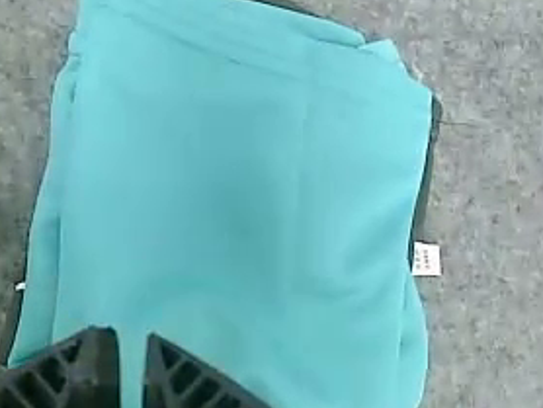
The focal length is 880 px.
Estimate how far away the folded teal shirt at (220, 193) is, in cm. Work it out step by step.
Physical span ≈ 14.7 cm
Opposite edges: (45, 166), (419, 224)
Span in the image = √((419 − 45)² + (224 − 166)²) = 378 px
Distance from the camera = focal length × physical span / span in the image = 880 × 14.7 / 378 = 34.2 cm
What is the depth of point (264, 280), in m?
0.329
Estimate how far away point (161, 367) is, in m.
0.128
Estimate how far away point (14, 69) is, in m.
0.349
